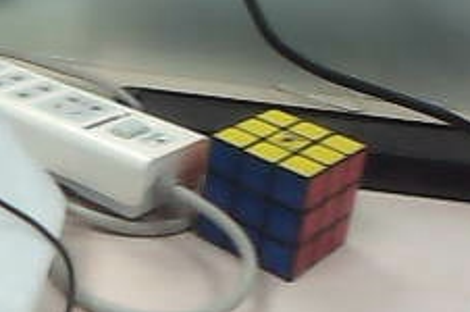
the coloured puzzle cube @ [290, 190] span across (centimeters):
7.5
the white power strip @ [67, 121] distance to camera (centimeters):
49.5
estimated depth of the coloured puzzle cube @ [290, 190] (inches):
17.4
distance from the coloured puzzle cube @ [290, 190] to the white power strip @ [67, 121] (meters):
0.124
